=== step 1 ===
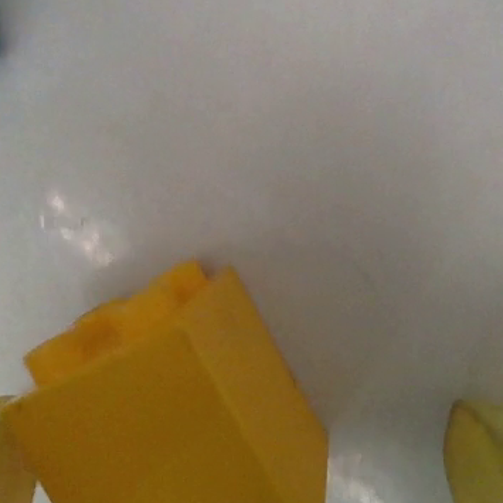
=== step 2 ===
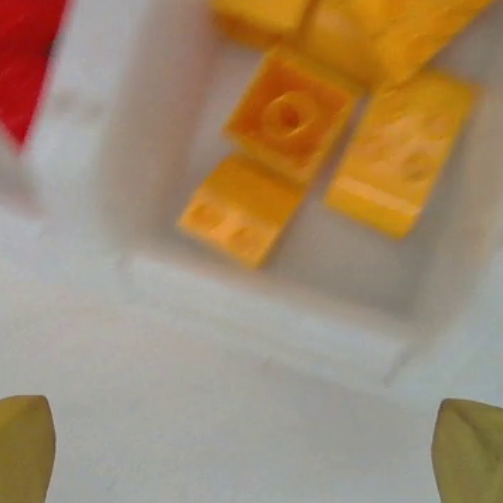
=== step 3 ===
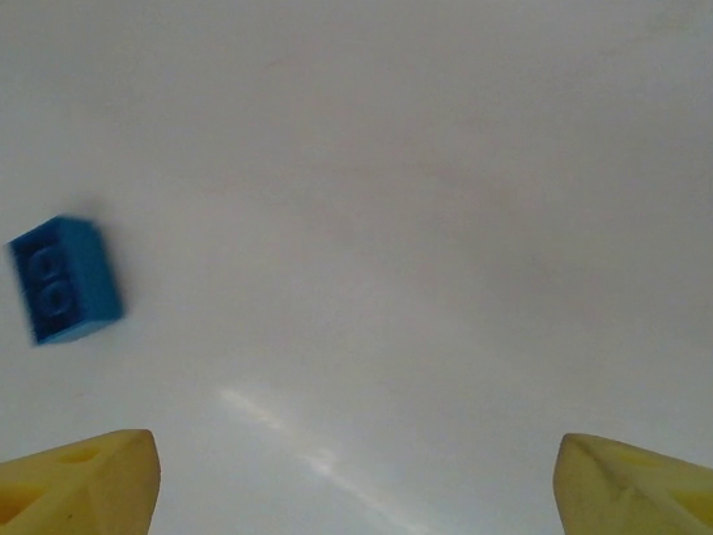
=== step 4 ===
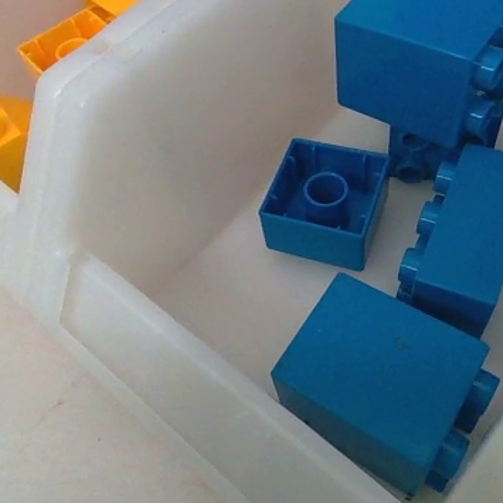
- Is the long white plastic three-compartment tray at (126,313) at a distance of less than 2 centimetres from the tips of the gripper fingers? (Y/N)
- N.
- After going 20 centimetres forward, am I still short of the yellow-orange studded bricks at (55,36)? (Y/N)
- N.
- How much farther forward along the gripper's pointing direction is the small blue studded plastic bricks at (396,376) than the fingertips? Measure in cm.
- Still 2 centimetres.
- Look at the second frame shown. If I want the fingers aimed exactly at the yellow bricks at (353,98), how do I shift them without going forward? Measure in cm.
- 3 centimetres right and 3 centimetres up should do it.
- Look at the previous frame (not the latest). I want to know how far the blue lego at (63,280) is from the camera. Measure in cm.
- About 21 centimetres.
